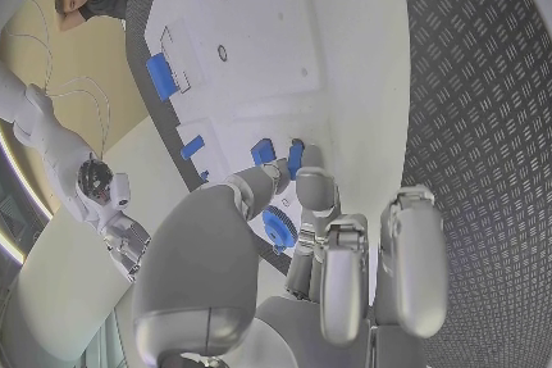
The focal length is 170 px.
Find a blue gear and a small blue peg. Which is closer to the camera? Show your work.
Blue gear: at (276, 226), depth ≈ 23.3 cm
Small blue peg: at (264, 153), depth ≈ 14.7 cm
Depths: 14.7 < 23.3
Closer: small blue peg
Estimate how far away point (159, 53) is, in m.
0.191
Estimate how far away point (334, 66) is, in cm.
8.4
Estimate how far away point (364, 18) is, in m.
0.061
